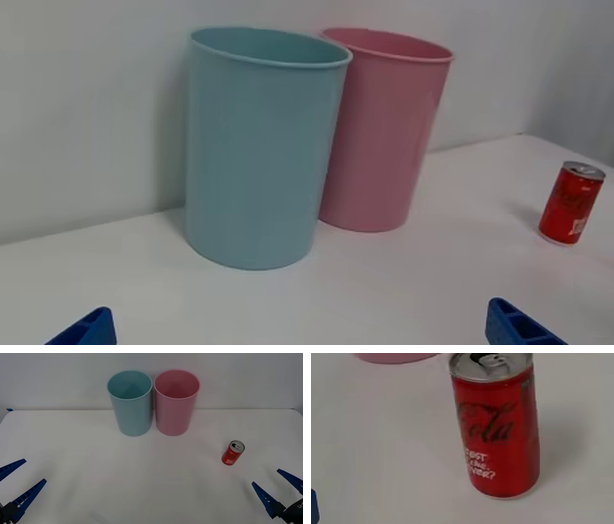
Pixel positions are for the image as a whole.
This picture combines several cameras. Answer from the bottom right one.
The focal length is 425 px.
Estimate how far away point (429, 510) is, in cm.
29.7
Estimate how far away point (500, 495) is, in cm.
29.4
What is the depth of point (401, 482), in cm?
32.4
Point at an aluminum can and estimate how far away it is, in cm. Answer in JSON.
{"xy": [494, 417], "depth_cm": 25.6}
